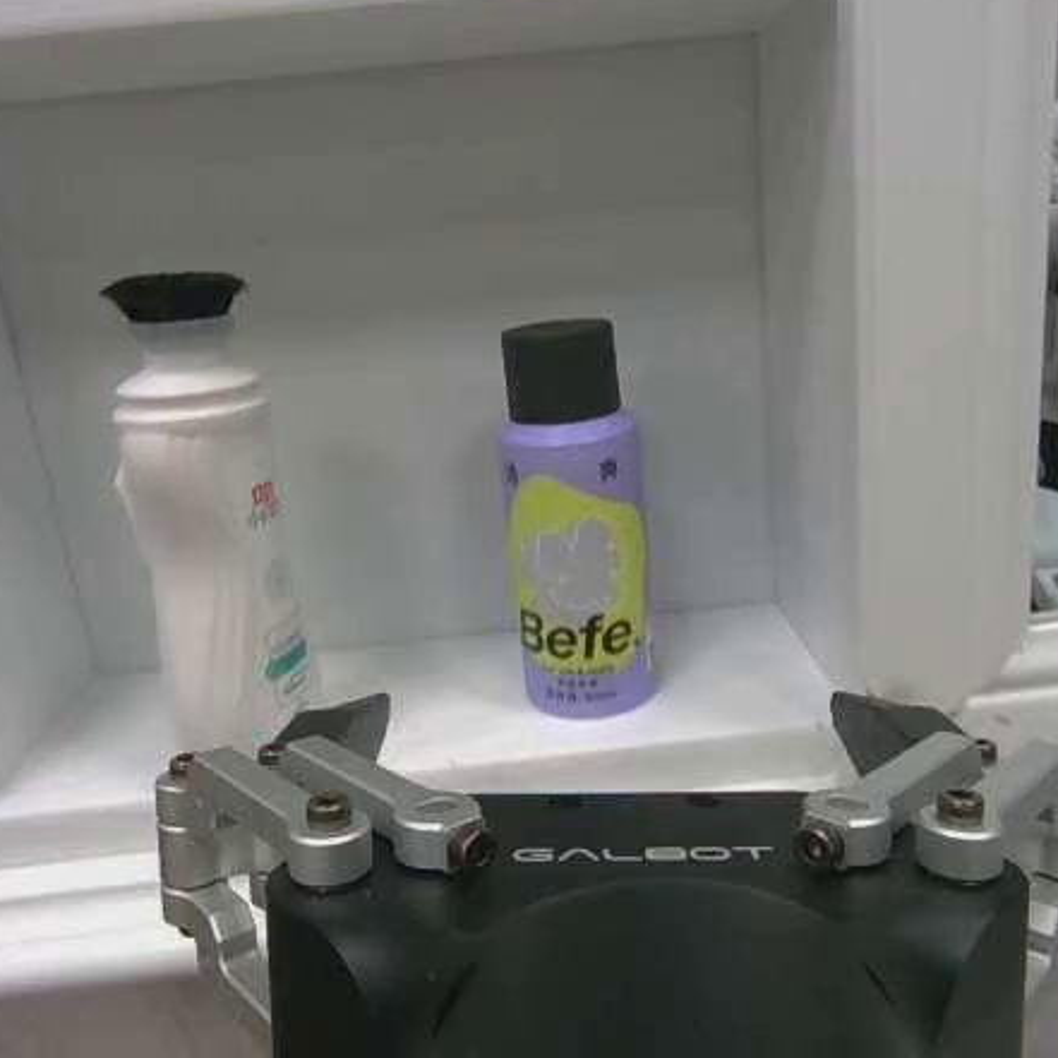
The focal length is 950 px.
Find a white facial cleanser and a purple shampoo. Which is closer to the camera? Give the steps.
White facial cleanser: at (212, 509), depth: about 25.0 cm
Purple shampoo: at (576, 521), depth: about 28.2 cm
Depths: 25.0 < 28.2
Closer to the camera: white facial cleanser
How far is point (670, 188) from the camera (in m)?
0.328
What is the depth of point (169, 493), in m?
0.245
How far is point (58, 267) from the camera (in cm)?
32.4
